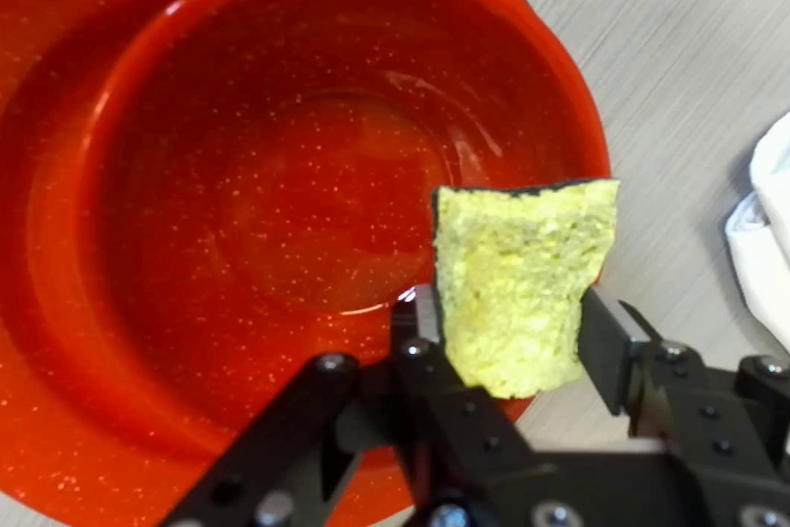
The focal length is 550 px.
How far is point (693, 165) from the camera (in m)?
0.246
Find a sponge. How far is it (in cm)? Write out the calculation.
Location: (524, 280)
Opposite edges: (437, 294), (588, 287)
Span in the image = √((588 - 437)² + (294 - 287)²) = 151 px
True span ≈ 4.4 cm
Distance = focal length · true span / span in the image = 550 · 4.4 / 151 = 16.0 cm
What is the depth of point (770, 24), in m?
0.231
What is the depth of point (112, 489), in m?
0.203
